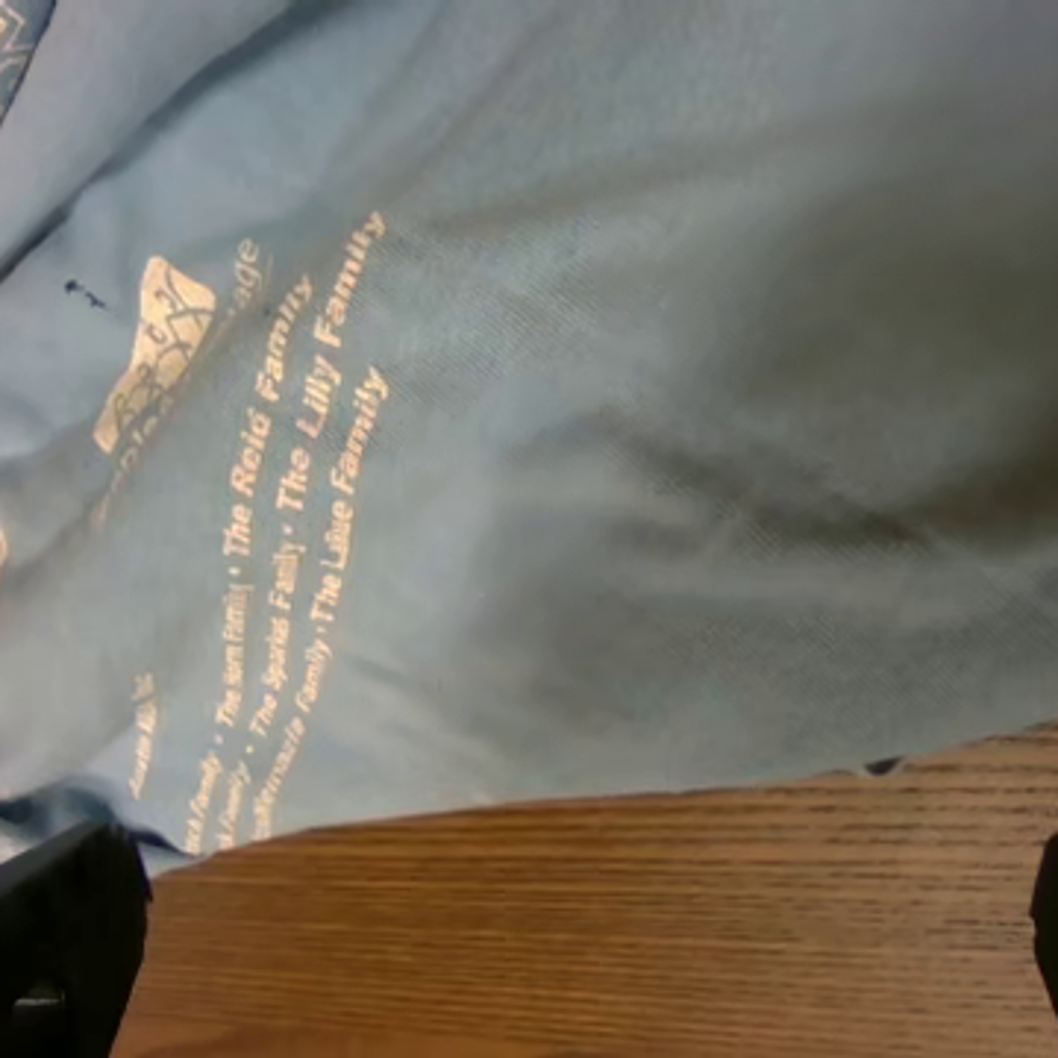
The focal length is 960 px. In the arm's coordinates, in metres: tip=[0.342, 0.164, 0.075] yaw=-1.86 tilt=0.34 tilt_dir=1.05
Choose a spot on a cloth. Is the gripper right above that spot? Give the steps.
Cloth: pixel (383, 409)
Going straight down, the gripper lands at: (724, 609)
Offset right in the picture ≈ -0.057 m
Offset up in the picture ≈ 0.029 m
Picture right, in the arm's axes = (cos(yaw), sin(yaw)) = (cos(-1.86), sin(-1.86)) = (-0.285, -0.958)
Picture up, in the arm's axes = (-sin(yaw), cos(yaw)) = (0.958, -0.285)
Move = offset right × picture right + offset up × picture up = -0.057 × (-0.285, -0.958) + 0.029 × (0.958, -0.285) = (0.044, 0.046) m
Goal = tip + move = (0.342, 0.164) + (0.044, 0.046) = (0.386, 0.210) m
Distance to move = √(0.044² + 0.046²) = 0.064 m
Lined up (within 0.02 m)? 0.064 ≥ 0.02, so no
